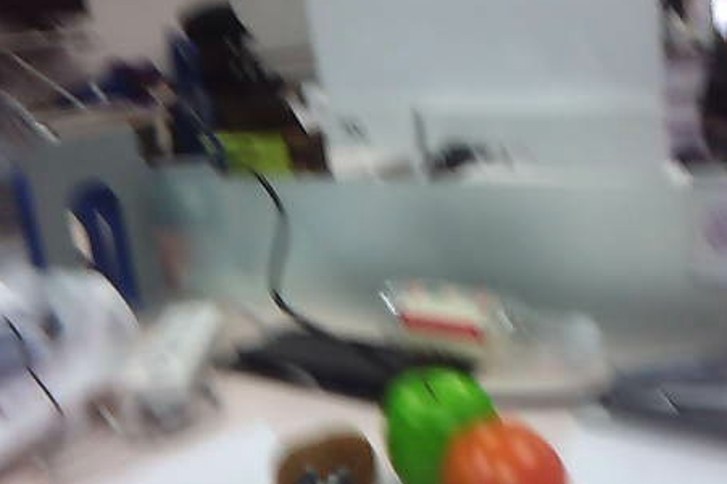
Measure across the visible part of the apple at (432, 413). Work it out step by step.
Actual size ≈ 8.0 cm
Edges: (395, 472), (460, 372)
Size in pixels = √((460 - 395)² + (472 - 372)²) = 119 px
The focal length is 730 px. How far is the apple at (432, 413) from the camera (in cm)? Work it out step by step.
Distance = focal length × actual size / size in pixels = 730 × 8.0 / 119 = 49.1 cm
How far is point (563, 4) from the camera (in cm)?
75.6
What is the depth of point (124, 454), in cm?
62.5
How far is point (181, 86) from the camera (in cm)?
108.6
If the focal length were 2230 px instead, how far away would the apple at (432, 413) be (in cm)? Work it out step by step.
Distance = focal length × actual size / size in pixels = 2230 × 8.0 / 119 = 149.9 cm
